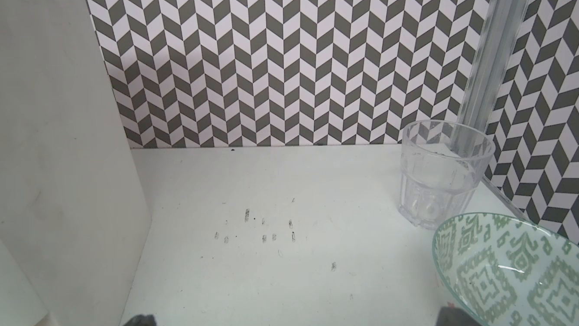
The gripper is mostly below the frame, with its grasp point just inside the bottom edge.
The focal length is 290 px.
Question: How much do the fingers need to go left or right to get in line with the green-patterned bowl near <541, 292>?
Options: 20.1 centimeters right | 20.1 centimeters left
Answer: 20.1 centimeters right

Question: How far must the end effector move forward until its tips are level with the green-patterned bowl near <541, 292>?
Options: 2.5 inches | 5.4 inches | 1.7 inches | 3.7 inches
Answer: 3.7 inches

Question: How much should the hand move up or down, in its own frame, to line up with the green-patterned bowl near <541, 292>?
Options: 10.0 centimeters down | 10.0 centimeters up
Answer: 10.0 centimeters down

